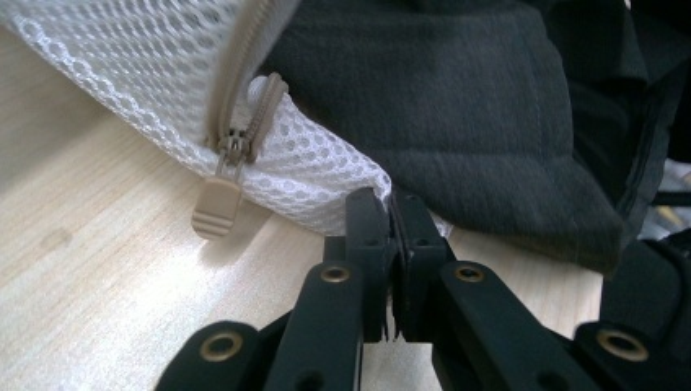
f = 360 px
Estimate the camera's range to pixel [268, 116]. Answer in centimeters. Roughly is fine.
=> 9 centimeters
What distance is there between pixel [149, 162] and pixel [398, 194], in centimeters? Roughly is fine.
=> 8 centimeters
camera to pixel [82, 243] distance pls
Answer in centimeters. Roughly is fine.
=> 10 centimeters
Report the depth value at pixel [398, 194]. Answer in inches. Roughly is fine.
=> 4 inches
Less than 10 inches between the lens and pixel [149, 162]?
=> Yes
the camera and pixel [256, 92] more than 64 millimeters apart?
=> Yes
